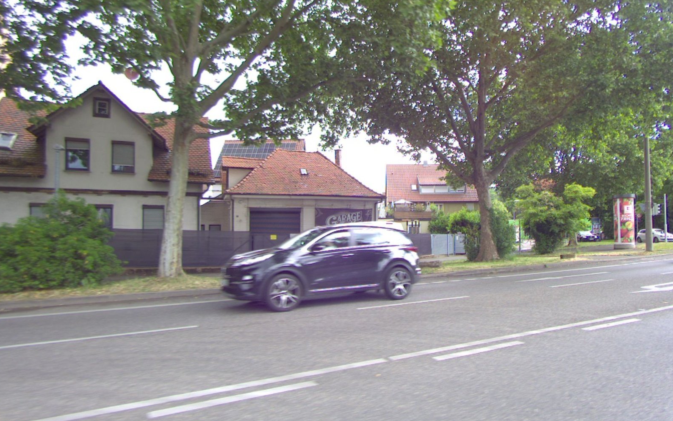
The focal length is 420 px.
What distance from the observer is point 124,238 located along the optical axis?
1672cm

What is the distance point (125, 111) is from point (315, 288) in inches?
564

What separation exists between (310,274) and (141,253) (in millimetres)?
11389

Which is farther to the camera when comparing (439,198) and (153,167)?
(439,198)

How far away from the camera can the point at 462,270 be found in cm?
1529

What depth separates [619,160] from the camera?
114ft

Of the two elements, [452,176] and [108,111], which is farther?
[452,176]

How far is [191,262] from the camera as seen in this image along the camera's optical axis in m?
17.8

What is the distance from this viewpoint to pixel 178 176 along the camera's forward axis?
1257 centimetres

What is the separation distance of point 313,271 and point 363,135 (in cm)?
1312

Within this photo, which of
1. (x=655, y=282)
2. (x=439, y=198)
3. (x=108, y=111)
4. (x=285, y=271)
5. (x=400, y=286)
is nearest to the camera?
(x=285, y=271)

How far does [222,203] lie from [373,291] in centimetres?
2066

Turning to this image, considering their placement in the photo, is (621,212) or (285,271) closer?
(285,271)

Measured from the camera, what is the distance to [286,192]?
25953 mm

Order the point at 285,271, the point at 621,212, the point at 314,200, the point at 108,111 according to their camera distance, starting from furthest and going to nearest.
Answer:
the point at 621,212 > the point at 314,200 > the point at 108,111 > the point at 285,271

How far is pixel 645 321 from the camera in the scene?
623cm

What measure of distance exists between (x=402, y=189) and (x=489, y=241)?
4034cm

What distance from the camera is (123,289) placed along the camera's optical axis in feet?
34.0

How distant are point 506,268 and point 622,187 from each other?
2419cm

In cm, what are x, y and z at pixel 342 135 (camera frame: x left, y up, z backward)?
(-44, 453, -2652)

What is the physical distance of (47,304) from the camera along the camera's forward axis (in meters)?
9.19

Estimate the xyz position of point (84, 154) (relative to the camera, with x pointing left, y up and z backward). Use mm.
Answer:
(12547, 2643, -21536)

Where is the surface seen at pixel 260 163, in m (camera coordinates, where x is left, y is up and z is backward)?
(4.96, 2.92, -27.64)
